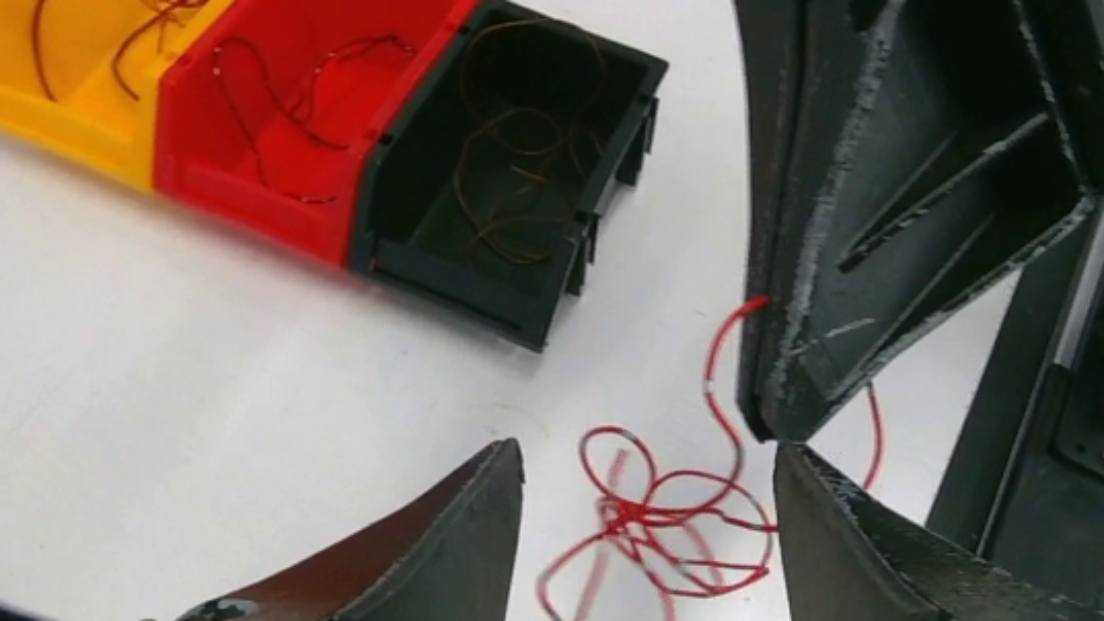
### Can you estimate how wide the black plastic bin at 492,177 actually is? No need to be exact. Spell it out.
Twelve centimetres

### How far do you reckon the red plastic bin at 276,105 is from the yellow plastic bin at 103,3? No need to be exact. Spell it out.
Twelve centimetres

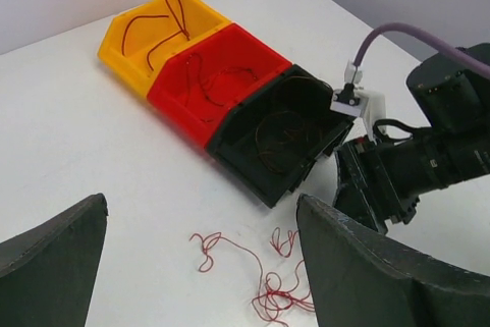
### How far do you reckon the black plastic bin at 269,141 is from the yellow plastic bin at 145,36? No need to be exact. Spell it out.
Twenty-seven centimetres

